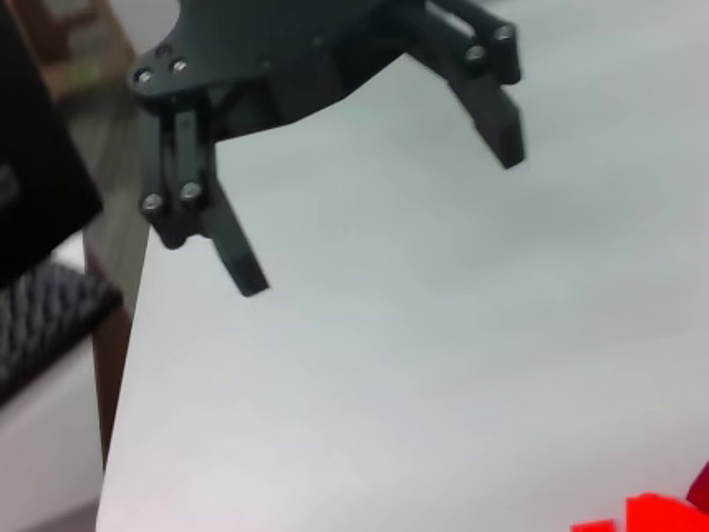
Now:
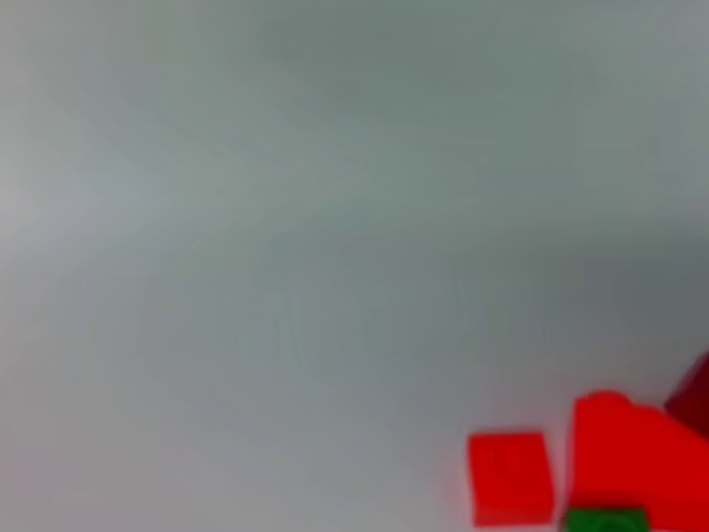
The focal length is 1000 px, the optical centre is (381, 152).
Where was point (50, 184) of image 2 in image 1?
[328, 421]
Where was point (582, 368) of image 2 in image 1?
[638, 484]
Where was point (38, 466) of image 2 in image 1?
out of view
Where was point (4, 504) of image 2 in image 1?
out of view
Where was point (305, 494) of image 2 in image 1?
out of view
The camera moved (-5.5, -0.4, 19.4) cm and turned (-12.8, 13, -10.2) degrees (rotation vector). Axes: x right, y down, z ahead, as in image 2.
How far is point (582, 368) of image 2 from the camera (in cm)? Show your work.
Match in image 1: (638, 484)
Lens distortion: small
Without the rotation = (638, 484) rotated by (12.8, -13, 10.2) degrees = (361, 262)
Disparity in x = 361 - 582 = -221 px
Pixels from centre = 361 - 381 = -20 px
Depth = (focal length · move right - pixels from centre · move ahead) / disparity = (1000 · (-5.5) - (-20) · 19.4) / (-221) = (-5500 - (-388)) / (-221) = -5112 / (-221) = 23.1 cm
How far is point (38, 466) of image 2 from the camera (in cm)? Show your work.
Match in image 1: out of view, so can't triangulate
Estimated depth ≈ 21.7 cm
